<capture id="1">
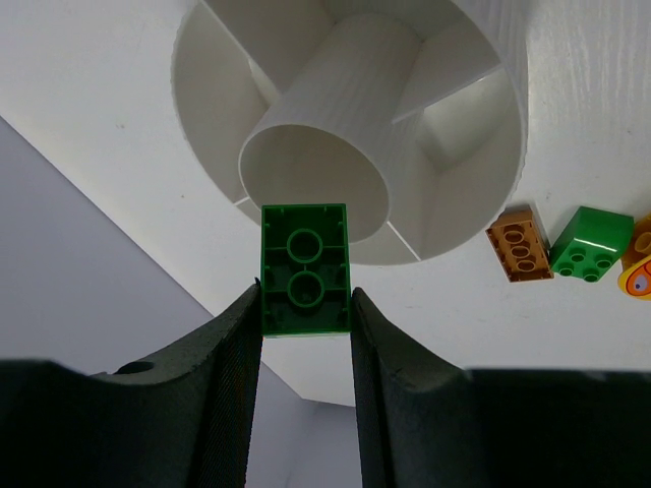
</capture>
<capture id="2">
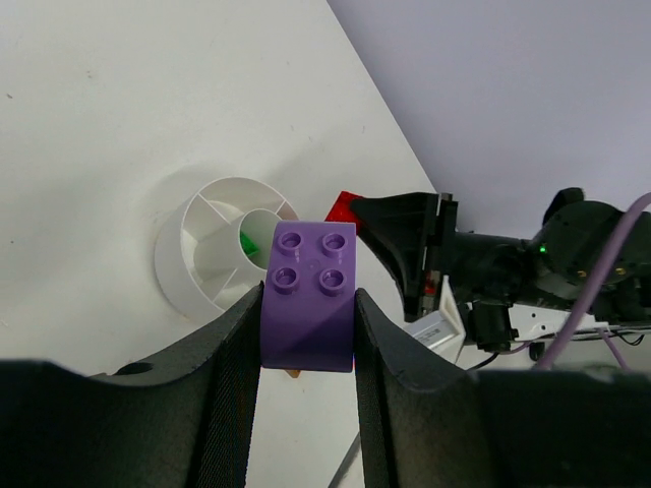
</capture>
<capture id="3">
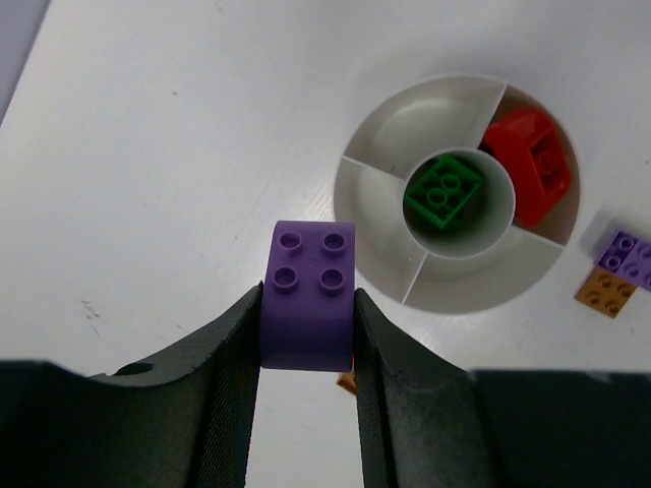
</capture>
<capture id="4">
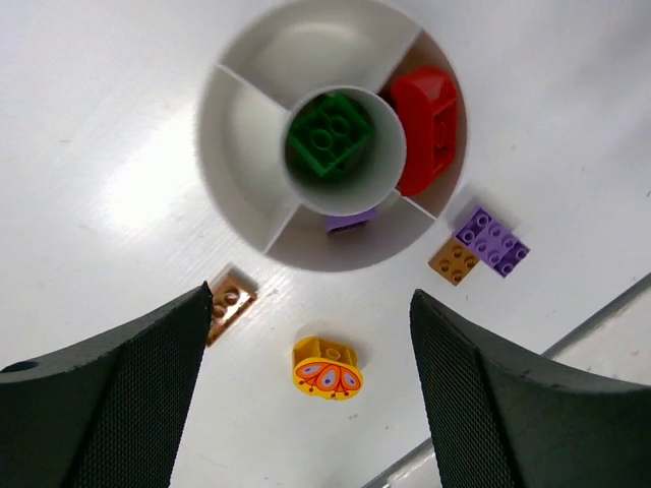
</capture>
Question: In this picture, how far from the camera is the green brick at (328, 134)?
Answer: 22.8cm

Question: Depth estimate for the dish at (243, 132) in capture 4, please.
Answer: 28.4cm

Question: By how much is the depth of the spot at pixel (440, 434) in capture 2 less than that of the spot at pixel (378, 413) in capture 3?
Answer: 2.7cm

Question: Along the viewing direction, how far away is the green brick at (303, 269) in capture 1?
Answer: 14.7cm

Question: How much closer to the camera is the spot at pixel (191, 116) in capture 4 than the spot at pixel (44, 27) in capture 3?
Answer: 8.0cm

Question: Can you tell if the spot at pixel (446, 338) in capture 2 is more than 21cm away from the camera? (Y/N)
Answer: Y

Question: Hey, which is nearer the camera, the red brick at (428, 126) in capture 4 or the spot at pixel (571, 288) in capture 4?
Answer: the red brick at (428, 126) in capture 4

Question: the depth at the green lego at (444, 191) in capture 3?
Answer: 26.0cm

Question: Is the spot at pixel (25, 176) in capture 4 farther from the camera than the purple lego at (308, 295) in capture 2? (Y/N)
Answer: Y

